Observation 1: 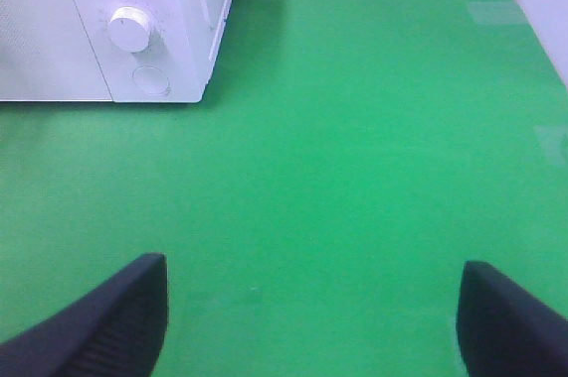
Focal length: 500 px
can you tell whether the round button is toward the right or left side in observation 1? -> Left.
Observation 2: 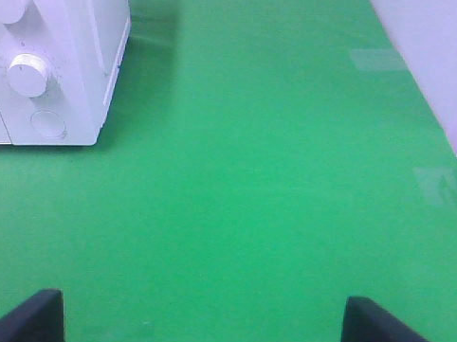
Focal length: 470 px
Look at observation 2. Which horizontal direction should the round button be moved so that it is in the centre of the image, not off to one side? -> Right.
